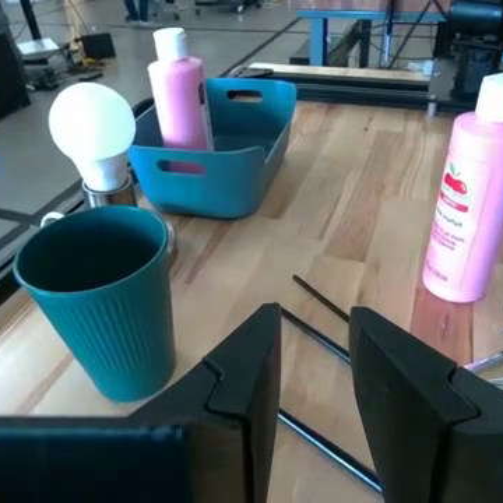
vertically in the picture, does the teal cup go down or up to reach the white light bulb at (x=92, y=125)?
up
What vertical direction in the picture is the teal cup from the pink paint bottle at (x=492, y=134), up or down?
down
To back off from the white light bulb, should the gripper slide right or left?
right
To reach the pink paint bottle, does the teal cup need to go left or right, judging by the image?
right
